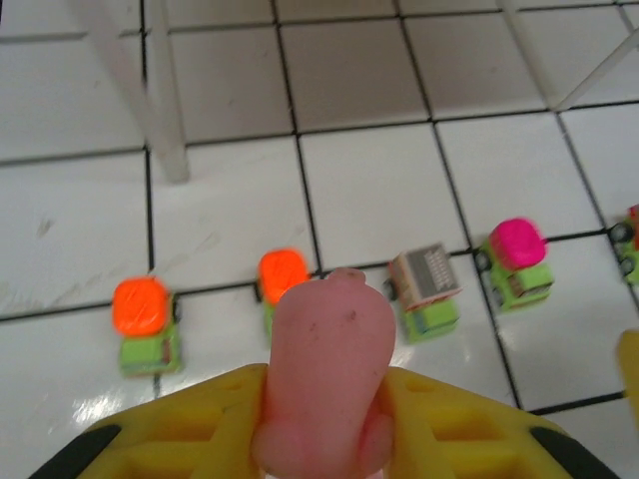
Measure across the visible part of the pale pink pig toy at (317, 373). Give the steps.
Real span ≈ 2.6 cm
Opposite edges: (267, 372), (383, 375)
Span in pixels = √((383 − 267)² + (375 − 372)²) = 116 px
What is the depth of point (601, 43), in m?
0.326
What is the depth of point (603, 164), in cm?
28.6
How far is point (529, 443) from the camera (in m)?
0.059
